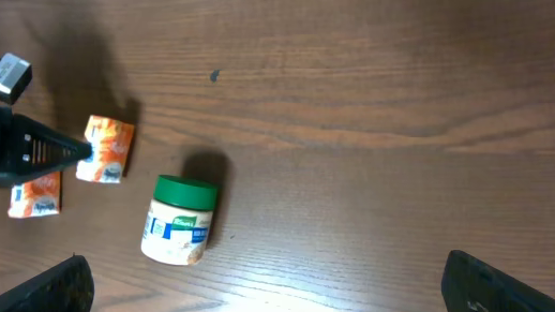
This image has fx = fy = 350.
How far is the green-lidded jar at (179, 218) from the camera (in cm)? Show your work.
Physical size: about 8.6 cm
Endpoints: (168, 262), (189, 179)
Size in pixels = sqrt((189 - 168)^2 + (262 - 179)^2) = 86 px
Distance = focal length * physical size / size in pixels = 350 * 8.6 / 86 = 35.0 cm
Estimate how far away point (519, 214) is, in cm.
32.0
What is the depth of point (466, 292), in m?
0.082
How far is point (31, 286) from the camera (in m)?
0.075
